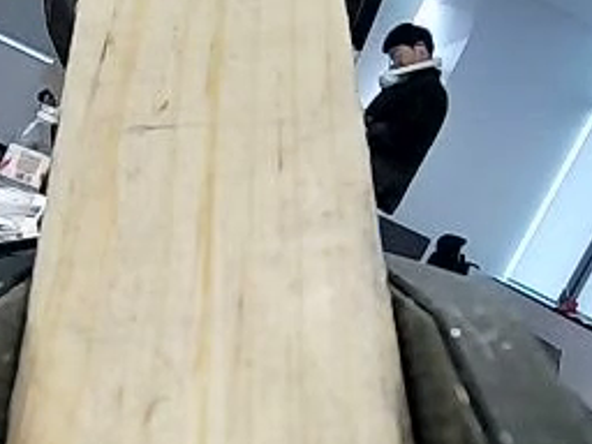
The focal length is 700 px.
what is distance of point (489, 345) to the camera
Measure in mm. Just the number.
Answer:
69
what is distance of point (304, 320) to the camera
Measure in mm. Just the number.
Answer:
75
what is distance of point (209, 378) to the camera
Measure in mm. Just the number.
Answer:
71
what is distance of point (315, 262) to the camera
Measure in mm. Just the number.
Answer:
80
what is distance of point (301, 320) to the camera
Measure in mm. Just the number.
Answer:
75
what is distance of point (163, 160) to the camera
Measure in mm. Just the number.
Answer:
86
